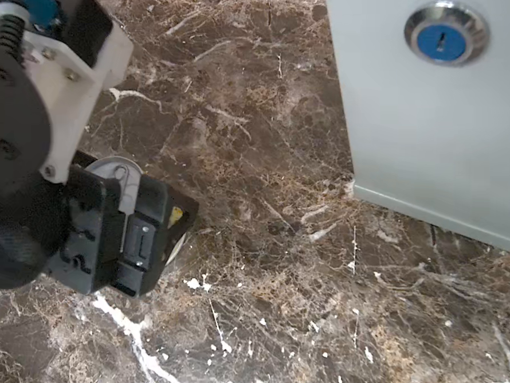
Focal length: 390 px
Edge to edge, how wide is the small round lock at pixel <443, 30>?

Close to 2.5 centimeters.

Distance of the small round lock at pixel <443, 30> from the lens?

12.2 centimeters, roughly.

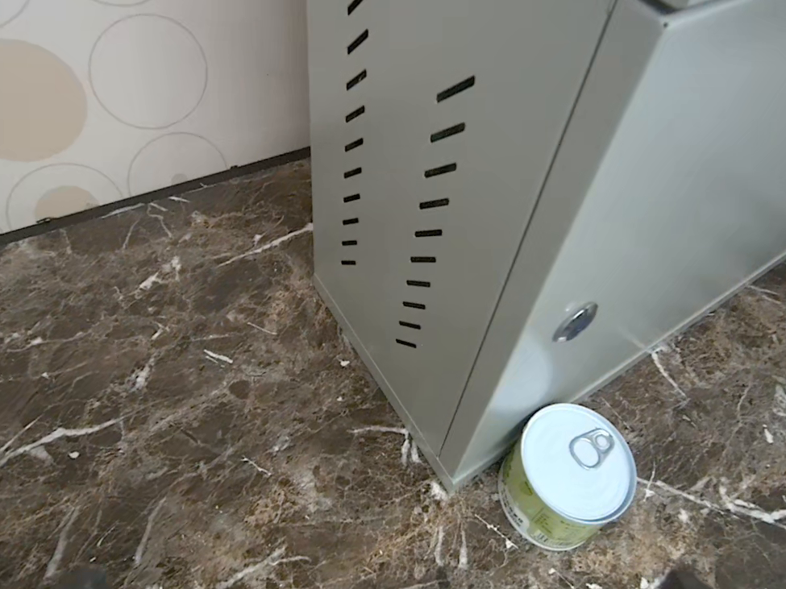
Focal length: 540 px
Edge to edge, how wide is the can at pixel <570, 469>?

Close to 9.2 centimeters.

Distance of the can at pixel <570, 469> from the lens?

35.1 centimeters, roughly.

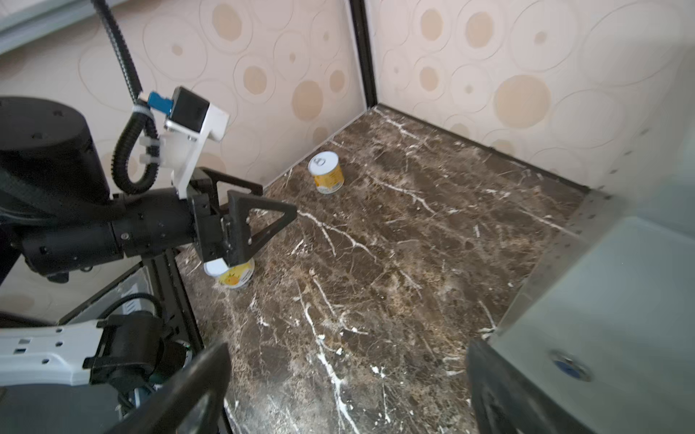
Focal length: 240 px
Distance of the can at pixel <324, 167> from the lens?

57.4 centimeters, roughly.

